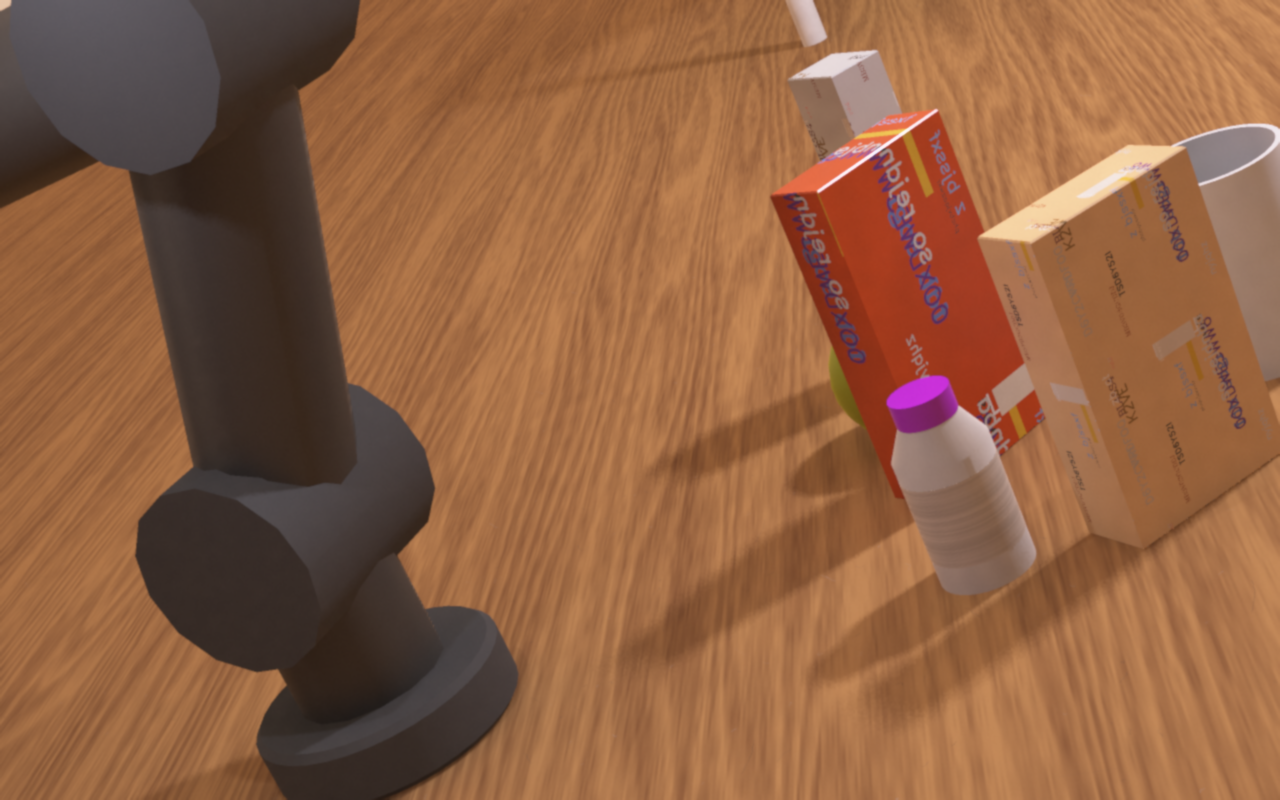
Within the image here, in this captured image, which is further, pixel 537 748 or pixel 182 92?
pixel 537 748

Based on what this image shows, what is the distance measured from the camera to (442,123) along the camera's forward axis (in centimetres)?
271.8

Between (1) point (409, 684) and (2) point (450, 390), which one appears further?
(2) point (450, 390)

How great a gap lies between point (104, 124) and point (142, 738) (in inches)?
18.37

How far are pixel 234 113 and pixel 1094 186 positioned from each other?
37.4 centimetres

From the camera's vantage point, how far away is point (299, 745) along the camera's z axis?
97.3 cm

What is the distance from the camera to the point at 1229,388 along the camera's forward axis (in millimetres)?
884

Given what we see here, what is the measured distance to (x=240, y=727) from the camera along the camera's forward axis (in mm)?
1115

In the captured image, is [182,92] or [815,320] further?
[815,320]

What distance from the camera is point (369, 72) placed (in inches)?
140.32

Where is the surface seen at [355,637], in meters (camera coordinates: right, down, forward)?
(-0.141, 0.118, 0.963)

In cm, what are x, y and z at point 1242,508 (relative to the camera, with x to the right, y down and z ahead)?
(27.1, 4.9, 87.3)

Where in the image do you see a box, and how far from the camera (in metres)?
[906, 279], 0.979 metres

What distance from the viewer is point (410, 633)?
981 mm

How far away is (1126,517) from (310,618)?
38.3 cm

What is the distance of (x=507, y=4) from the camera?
3.629 meters

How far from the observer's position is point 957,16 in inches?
78.59

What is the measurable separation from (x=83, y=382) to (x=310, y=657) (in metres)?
1.274
